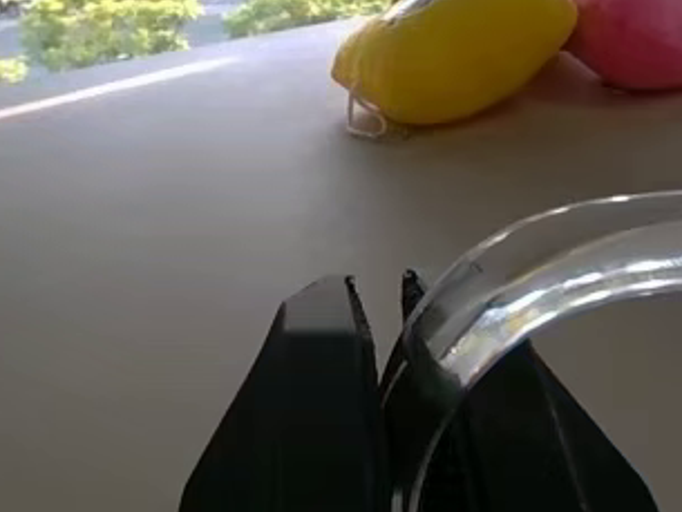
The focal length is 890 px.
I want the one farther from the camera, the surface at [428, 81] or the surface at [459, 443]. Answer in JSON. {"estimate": "surface at [428, 81]"}
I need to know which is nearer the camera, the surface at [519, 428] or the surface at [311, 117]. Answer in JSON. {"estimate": "surface at [519, 428]"}
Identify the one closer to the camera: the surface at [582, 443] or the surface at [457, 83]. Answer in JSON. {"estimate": "surface at [582, 443]"}
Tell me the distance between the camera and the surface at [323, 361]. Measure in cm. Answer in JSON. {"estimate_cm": 7.6}
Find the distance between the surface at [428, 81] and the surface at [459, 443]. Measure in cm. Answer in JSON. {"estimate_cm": 32.7}
